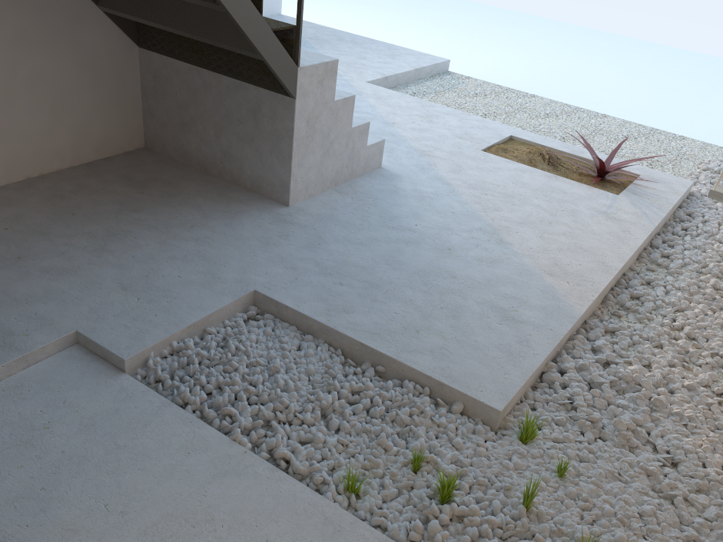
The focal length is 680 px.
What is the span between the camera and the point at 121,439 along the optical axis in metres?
2.18

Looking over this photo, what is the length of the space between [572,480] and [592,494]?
79 millimetres

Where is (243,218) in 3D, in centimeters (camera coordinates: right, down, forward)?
(-62, -27, 357)

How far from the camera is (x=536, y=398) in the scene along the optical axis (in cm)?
265

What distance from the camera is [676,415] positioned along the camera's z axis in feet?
8.77

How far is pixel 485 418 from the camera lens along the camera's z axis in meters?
2.49

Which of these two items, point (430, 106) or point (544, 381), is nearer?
point (544, 381)

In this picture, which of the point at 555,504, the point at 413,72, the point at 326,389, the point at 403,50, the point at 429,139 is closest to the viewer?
the point at 555,504

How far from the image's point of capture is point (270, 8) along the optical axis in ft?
27.3

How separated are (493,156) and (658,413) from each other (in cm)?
264

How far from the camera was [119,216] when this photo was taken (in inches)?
135

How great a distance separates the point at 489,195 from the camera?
14.0 feet

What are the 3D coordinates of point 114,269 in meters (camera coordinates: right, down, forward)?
(-1.08, 0.00, 2.98)

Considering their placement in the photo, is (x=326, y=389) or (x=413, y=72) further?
(x=413, y=72)

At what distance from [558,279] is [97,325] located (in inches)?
85.0

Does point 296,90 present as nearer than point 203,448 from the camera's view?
No

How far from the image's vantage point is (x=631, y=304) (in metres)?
3.45

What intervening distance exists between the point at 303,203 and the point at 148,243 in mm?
950

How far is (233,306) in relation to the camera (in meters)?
2.88

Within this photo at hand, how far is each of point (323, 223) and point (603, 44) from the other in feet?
40.5

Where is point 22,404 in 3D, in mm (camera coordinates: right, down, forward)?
(-1148, 453, 2261)

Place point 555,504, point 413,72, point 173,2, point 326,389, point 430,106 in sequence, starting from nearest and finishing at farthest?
point 555,504
point 326,389
point 173,2
point 430,106
point 413,72

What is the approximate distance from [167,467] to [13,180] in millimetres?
2221
